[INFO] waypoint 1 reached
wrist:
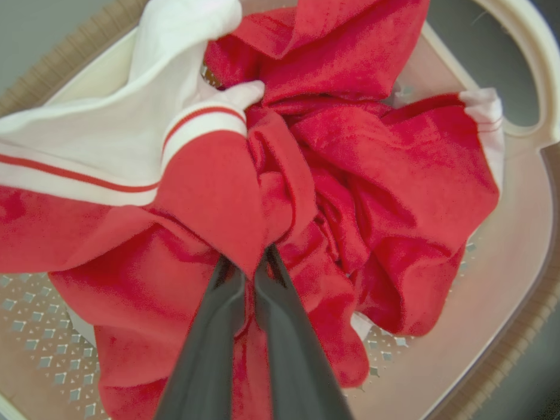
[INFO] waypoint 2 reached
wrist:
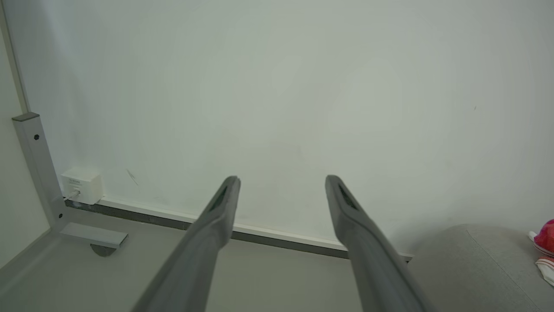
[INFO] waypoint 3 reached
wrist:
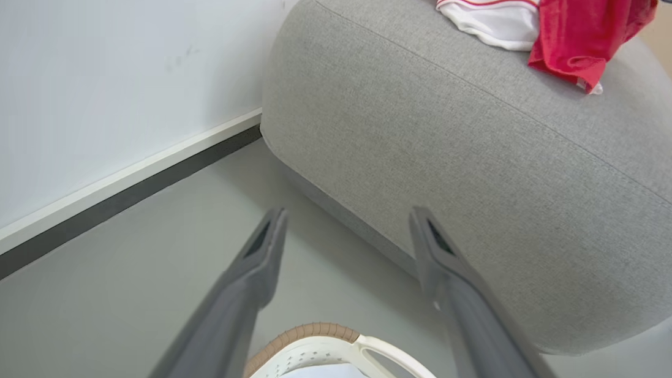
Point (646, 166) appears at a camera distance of 24.8 centimetres.
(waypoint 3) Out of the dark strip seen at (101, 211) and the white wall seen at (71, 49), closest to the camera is the white wall.
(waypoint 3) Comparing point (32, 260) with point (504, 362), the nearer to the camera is point (504, 362).
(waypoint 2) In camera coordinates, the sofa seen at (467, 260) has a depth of 47.3 centimetres.
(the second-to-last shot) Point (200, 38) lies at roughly 46.3 centimetres from the camera.
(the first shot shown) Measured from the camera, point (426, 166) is 15.7 centimetres away.
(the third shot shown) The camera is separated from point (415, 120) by 30.7 centimetres.
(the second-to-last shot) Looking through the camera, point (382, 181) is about 62.2 centimetres away.
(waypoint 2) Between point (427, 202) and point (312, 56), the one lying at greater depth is point (427, 202).
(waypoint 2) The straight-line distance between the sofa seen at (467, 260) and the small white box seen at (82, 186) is 103.8 centimetres.
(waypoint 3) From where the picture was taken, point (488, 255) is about 32.1 centimetres away.
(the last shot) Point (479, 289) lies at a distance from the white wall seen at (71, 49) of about 41.4 centimetres.
